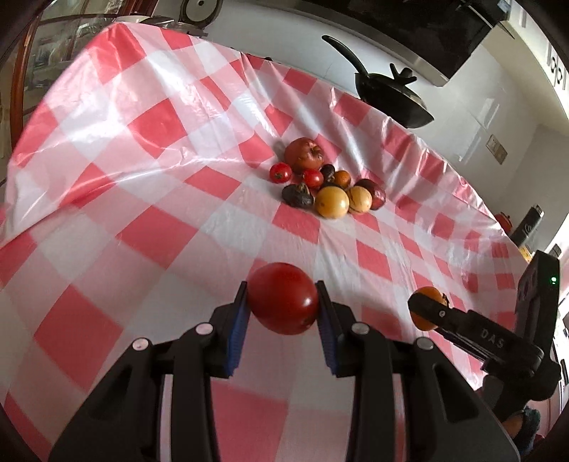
the large red tomato seen at column 281, row 292 observed depth (inches): 4
